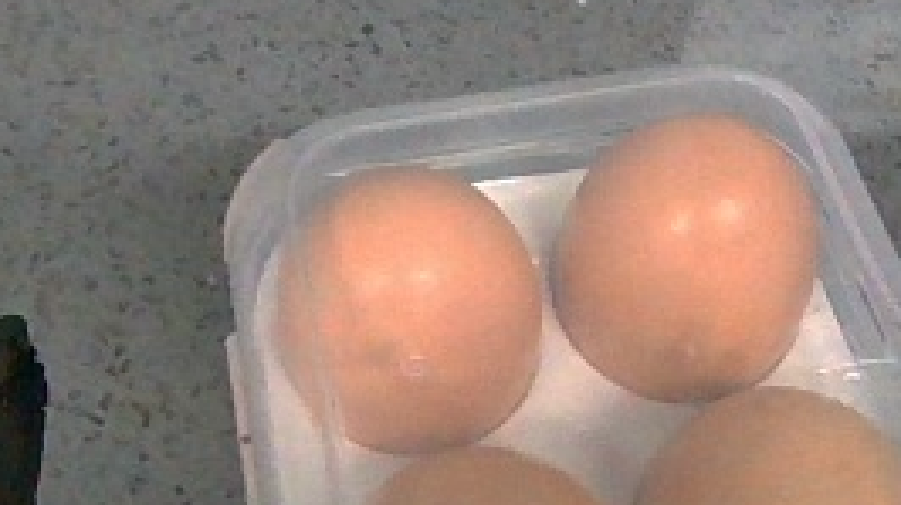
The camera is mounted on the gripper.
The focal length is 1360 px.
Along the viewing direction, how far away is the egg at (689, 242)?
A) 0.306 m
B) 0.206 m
B) 0.206 m
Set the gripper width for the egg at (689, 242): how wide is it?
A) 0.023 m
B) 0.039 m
B) 0.039 m
